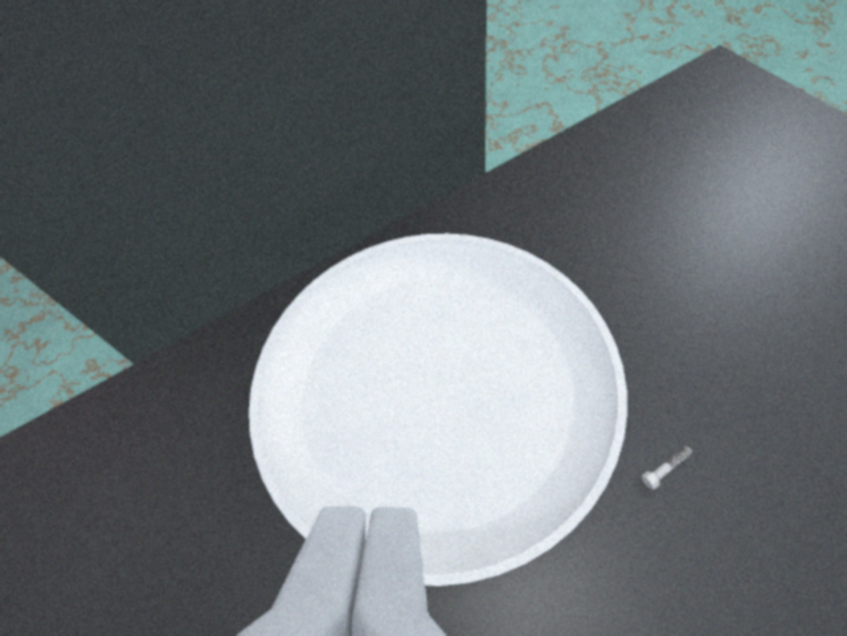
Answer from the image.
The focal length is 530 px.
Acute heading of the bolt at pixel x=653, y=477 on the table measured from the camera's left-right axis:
34°
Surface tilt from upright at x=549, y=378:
90°
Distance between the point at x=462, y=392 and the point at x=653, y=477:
9.4 cm
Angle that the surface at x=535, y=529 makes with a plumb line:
54°
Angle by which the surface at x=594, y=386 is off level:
31°
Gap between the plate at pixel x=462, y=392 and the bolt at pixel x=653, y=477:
1.8 cm
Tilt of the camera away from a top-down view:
32°
